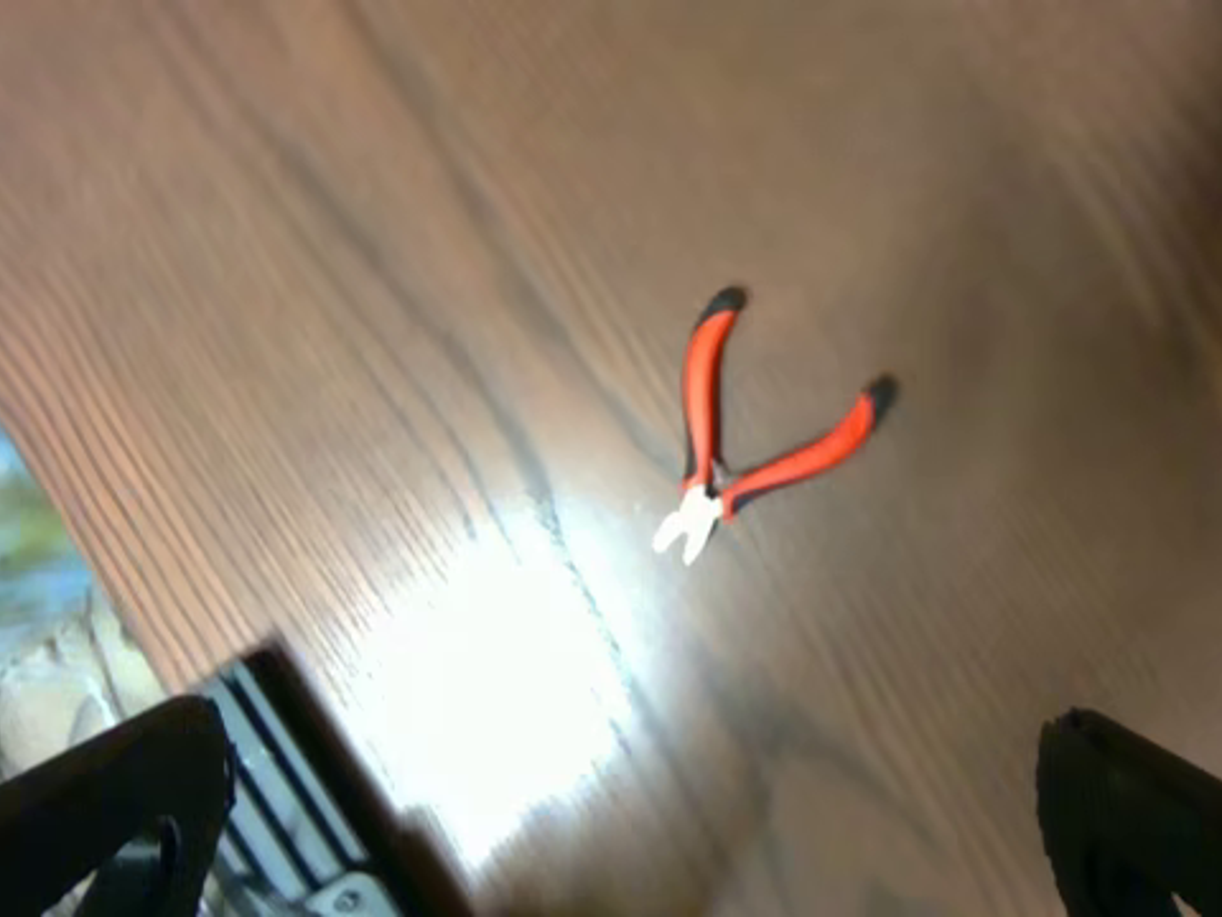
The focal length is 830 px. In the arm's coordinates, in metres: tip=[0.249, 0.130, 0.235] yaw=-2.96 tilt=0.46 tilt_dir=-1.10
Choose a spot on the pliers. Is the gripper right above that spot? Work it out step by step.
Pliers: at (719, 492)
Going straight down, the gripper lands at: (717, 529)
Offset right in the picture ~ 0.001 m
Offset up in the picture ~ 0.016 m
Picture right, in the arm's axes = (cos(yaw), sin(yaw)) = (cos(-2.96), sin(-2.96)) = (-0.984, -0.181)
Picture up, in the arm's axes = (-sin(yaw), cos(yaw)) = (0.181, -0.984)
Move = offset right * picture right + offset up * picture up = 0.001 * (-0.984, -0.181) + 0.016 * (0.181, -0.984) = (0.002, -0.016) m
Goal = tip + move = (0.249, 0.130) + (0.002, -0.016) = (0.251, 0.114) m
Length of the move = sqrt(0.002**2 + (-0.016)**2) = 0.016 m
Lined up (within 0.02 m)? 0.016 < 0.02, so yes
